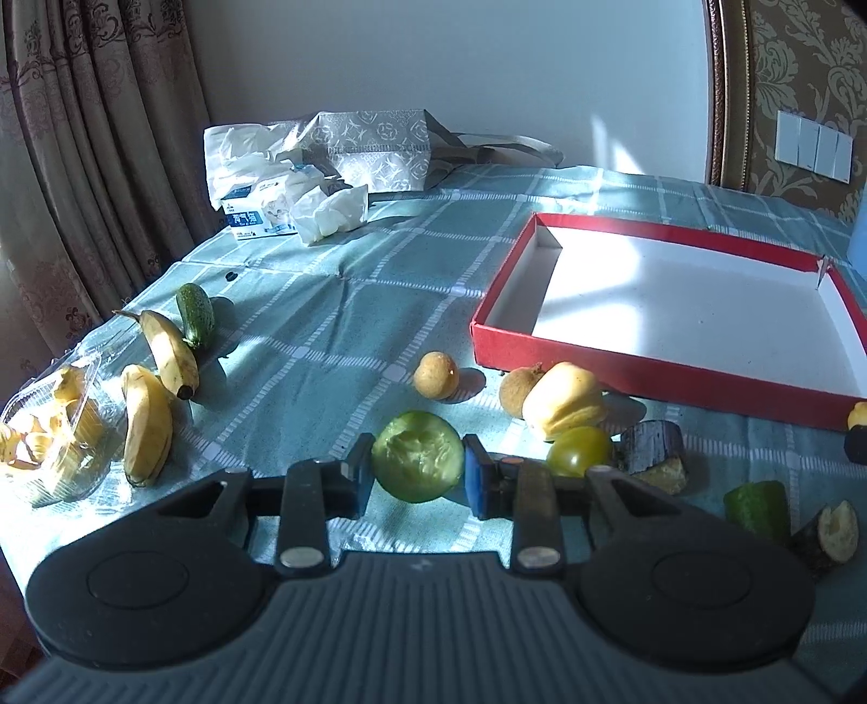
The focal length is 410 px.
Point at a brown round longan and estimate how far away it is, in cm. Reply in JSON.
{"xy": [515, 386], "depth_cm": 21.6}
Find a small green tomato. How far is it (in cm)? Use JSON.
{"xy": [578, 450], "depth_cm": 17.1}
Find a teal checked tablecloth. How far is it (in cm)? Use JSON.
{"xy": [336, 302], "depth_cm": 35.4}
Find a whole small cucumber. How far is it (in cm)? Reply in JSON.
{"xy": [195, 314], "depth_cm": 33.6}
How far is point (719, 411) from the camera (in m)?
0.194
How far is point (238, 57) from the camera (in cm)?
80.4
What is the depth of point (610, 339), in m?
0.258
